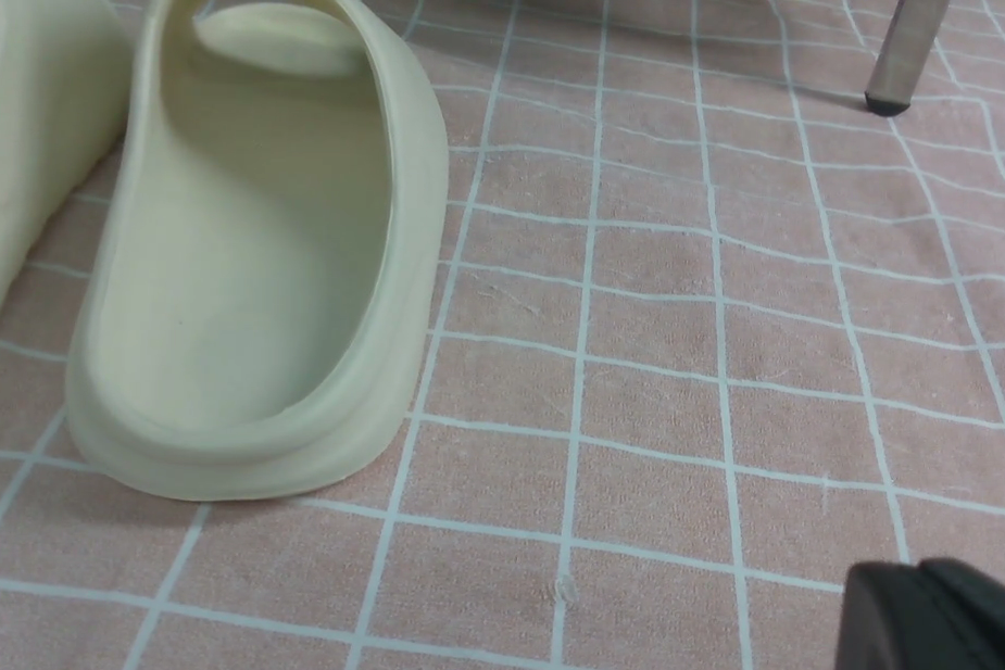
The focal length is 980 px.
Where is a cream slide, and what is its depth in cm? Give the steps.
Pixel: (242, 370)
Endpoints: (111, 214), (433, 286)
Span in the image = sqrt((433 - 111)**2 + (286 - 214)**2) = 330 px
Actual span ~ 9.7 cm
Depth = focal length * actual span / span in the image = 980 * 9.7 / 330 = 28.8 cm
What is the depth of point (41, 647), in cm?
23.4
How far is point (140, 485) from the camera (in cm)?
26.3
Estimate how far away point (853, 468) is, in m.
0.310
